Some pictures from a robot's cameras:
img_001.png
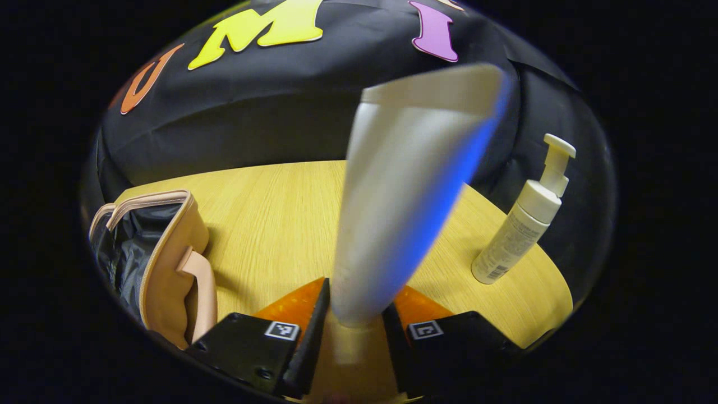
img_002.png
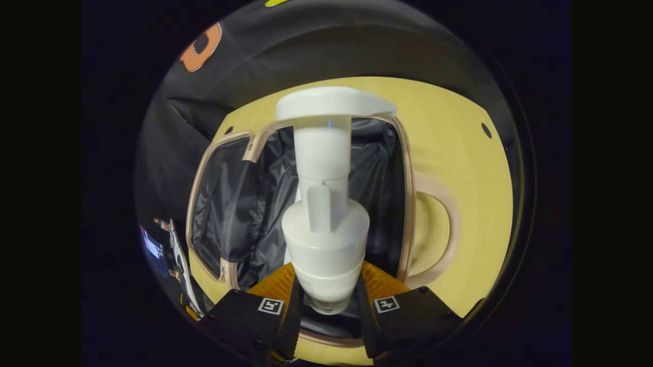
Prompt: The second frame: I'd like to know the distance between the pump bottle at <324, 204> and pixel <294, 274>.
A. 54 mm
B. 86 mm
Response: B. 86 mm

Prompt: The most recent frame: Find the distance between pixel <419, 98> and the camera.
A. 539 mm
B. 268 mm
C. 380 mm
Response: B. 268 mm

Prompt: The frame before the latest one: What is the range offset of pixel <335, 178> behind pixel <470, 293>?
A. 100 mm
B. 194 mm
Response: B. 194 mm

